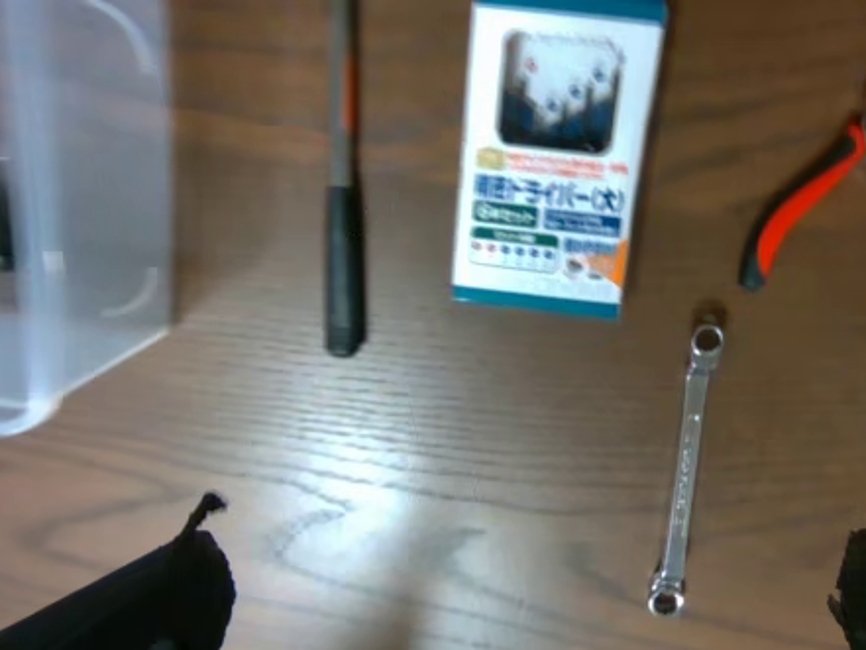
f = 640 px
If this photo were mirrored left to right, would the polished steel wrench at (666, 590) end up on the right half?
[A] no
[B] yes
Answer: A
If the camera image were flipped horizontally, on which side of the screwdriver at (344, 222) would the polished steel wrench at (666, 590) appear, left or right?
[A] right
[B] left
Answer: B
